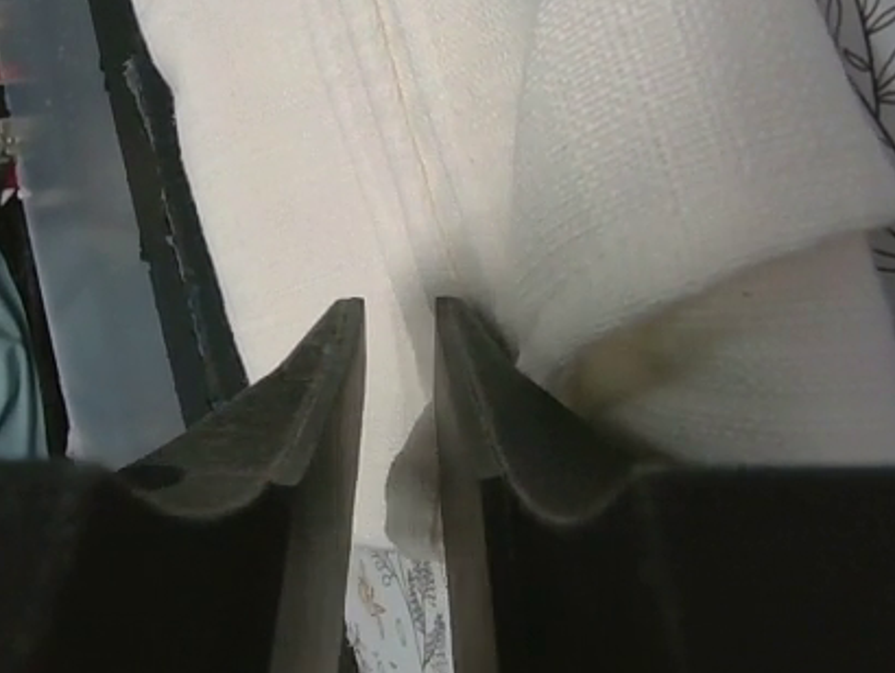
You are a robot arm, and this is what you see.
finger-to-cream-white soft cloth napkin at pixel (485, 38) gap = 52 millimeters
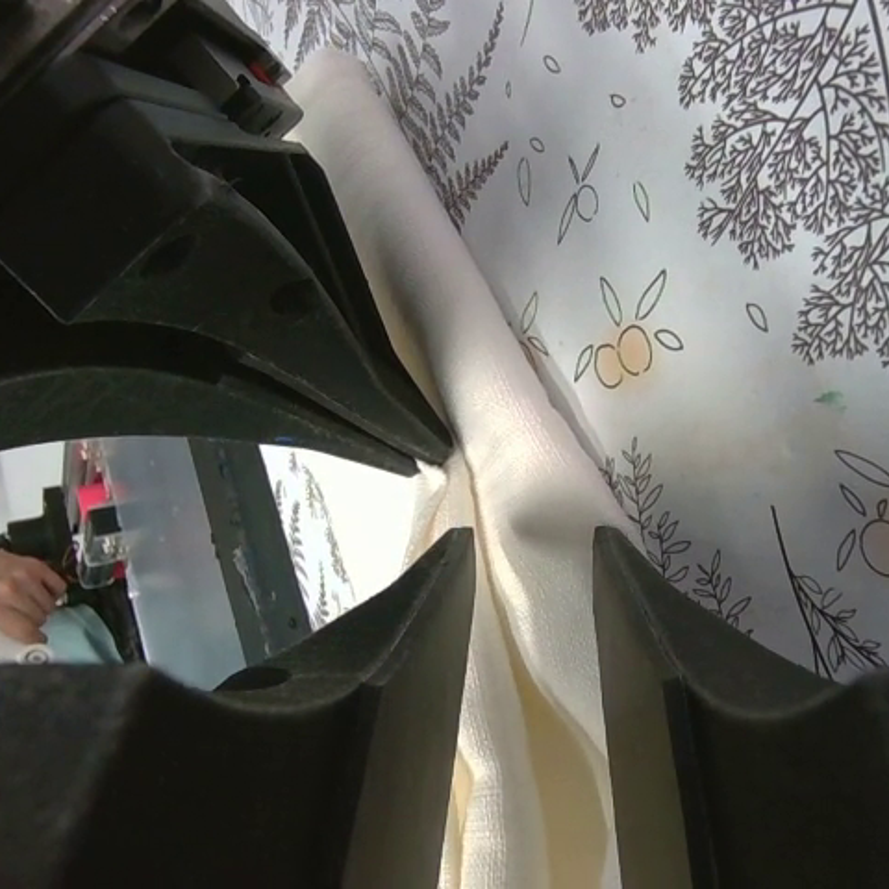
finger-to-cream-white soft cloth napkin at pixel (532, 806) gap = 65 millimeters
